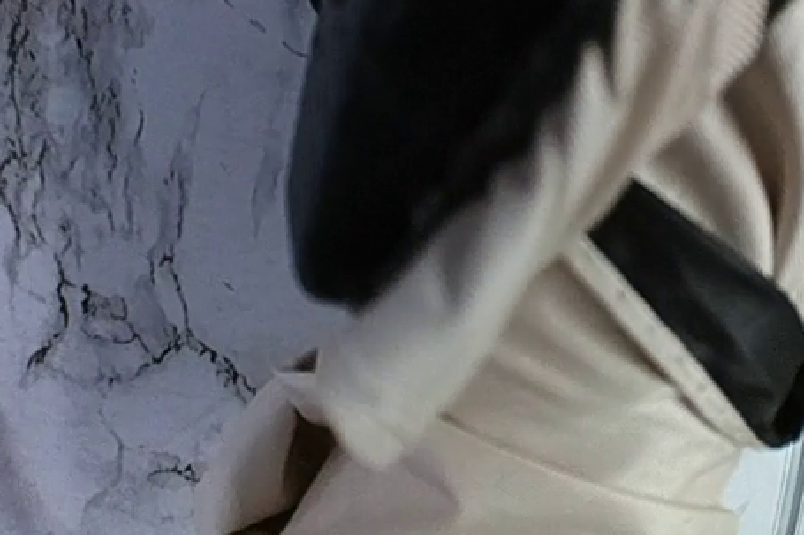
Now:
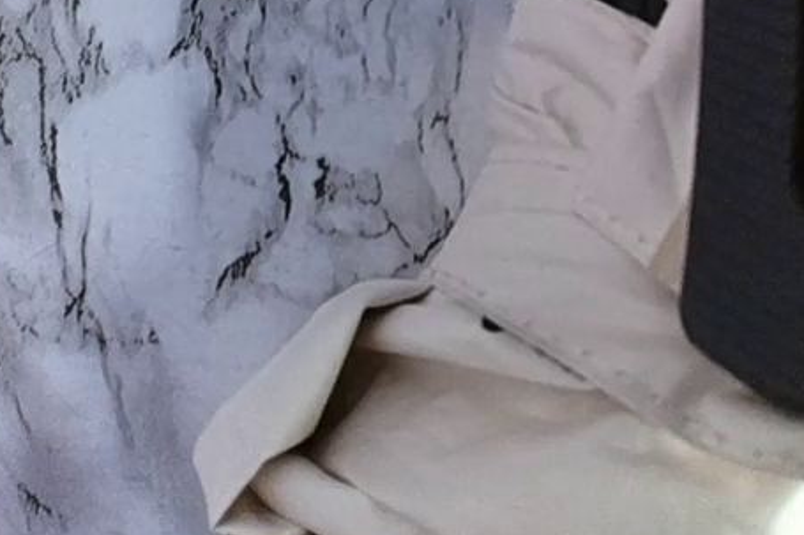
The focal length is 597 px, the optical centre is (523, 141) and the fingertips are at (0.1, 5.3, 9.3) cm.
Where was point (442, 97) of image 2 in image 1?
[167, 242]
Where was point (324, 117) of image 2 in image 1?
[85, 256]
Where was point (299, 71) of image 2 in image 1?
[67, 222]
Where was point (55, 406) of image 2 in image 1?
out of view
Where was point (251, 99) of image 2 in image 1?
[38, 242]
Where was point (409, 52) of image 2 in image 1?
[142, 207]
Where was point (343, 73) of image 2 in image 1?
[97, 224]
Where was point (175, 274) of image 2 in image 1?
[2, 357]
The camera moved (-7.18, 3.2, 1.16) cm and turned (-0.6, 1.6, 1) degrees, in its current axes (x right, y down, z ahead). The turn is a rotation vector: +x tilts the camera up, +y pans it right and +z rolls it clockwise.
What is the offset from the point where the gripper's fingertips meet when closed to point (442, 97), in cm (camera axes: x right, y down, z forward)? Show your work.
In image 1: (167, 242)
Lens distortion: too large to triangulate
Depth by eye: about 10.8 cm
Right of the camera = (x - centre x) * depth / focal length = (442 - 523) * 10.8 / 597 = -1.5 cm
Down from the camera = (y - centre y) * depth / focal length = (97 - 141) * 10.8 / 597 = -0.8 cm
From the fingertips = (right, down, depth) - fingertips = (-1.5, -0.8, 10.8) - (0.1, 5.3, 9.3) = (-1.6, -6.1, 1.5) cm
Between the fingers? no
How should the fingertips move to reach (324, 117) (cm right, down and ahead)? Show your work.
In image 1: (85, 256)
Lens distortion: too large to triangulate
Depth by eye: about 9.9 cm
Right of the camera = (x - centre x) * depth / focal length = (324 - 523) * 9.9 / 597 = -3.3 cm
Down from the camera = (y - centre y) * depth / focal length = (117 - 141) * 9.9 / 597 = -0.4 cm
From the fingertips = (right, down, depth) - fingertips = (-3.3, -0.4, 9.9) - (0.1, 5.3, 9.3) = (-3.4, -5.7, 0.6) cm
Between the fingers? no
